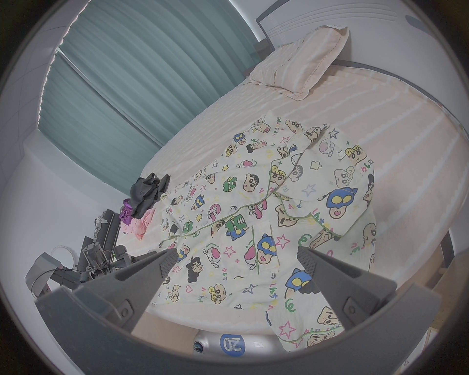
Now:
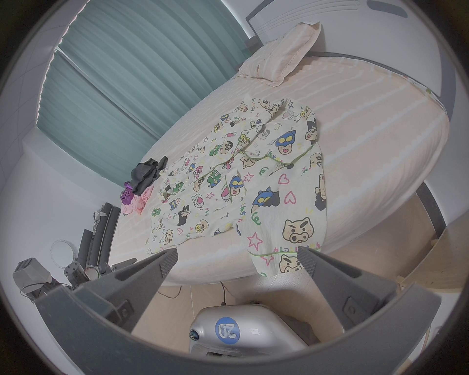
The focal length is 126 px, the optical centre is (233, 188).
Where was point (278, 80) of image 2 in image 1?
[301, 92]
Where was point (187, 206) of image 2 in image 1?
[197, 258]
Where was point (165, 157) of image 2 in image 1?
[168, 176]
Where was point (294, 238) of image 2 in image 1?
[328, 321]
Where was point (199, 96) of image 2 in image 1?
[205, 103]
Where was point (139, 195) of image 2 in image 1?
[139, 218]
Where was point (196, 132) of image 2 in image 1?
[202, 149]
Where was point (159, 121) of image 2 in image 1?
[162, 129]
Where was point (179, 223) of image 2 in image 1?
[188, 279]
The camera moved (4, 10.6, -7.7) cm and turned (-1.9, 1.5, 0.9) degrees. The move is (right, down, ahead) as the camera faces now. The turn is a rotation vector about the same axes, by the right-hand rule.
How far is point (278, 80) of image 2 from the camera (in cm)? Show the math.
In image 1: (301, 92)
Lens distortion: too large to triangulate
Depth by eye ≈ 44.2 cm
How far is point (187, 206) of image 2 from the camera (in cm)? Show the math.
In image 1: (197, 258)
Lens distortion: too large to triangulate
Depth by eye ≈ 35.5 cm
